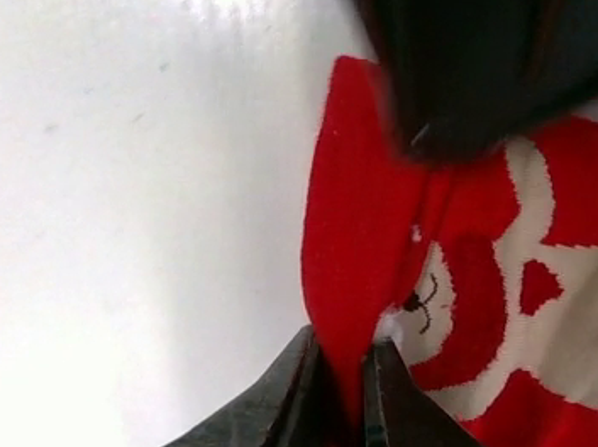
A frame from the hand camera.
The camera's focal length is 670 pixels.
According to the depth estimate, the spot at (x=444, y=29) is 92 mm from the camera.
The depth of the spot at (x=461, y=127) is 116 mm.
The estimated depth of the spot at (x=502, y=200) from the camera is 138 mm.
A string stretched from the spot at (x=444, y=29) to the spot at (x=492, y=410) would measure 90 mm.
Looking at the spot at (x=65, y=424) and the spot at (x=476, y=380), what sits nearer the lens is the spot at (x=476, y=380).
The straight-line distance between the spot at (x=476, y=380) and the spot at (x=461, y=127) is 61 mm.
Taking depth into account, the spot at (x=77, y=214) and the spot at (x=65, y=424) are 56 mm apart.
